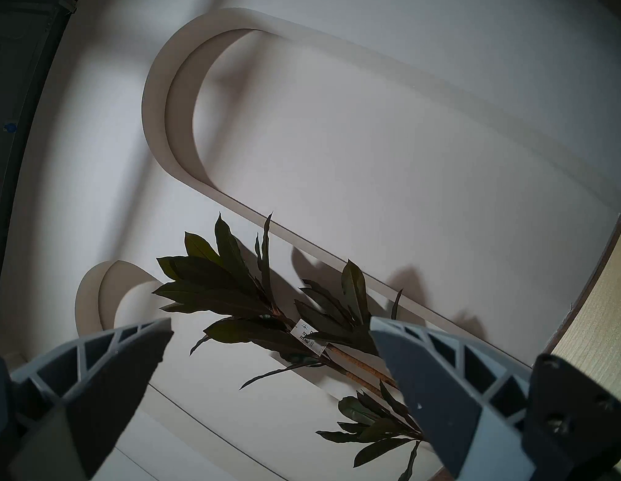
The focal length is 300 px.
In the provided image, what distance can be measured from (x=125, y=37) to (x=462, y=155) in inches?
65.40

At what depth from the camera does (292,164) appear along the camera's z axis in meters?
1.355

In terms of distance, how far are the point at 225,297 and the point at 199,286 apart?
9.5 cm

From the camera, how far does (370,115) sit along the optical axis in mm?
1261

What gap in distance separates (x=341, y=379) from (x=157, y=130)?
1437 millimetres

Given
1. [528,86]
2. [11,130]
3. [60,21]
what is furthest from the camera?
[11,130]

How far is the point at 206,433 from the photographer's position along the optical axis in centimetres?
159.3

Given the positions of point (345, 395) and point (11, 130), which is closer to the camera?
point (345, 395)

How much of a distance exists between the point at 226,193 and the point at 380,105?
2.641ft

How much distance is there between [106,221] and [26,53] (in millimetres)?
1174

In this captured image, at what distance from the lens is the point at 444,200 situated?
4.114ft

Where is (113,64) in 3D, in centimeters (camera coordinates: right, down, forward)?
(-97.0, -88.9, 126.5)

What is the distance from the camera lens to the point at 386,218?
1309 mm

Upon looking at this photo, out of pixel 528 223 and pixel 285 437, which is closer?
pixel 528 223

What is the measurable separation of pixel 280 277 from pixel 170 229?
1.848ft

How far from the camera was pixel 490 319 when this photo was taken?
4.194 ft

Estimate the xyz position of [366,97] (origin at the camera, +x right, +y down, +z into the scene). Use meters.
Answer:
(0.246, -0.608, 1.254)

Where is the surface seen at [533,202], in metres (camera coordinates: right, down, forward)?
(0.923, -0.153, 1.183)

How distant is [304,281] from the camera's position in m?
1.102

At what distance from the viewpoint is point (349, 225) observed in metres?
1.342

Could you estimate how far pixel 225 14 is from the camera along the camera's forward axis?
1179 mm

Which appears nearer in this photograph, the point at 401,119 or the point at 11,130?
the point at 401,119

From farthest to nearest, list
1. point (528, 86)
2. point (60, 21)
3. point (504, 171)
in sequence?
point (60, 21) → point (504, 171) → point (528, 86)
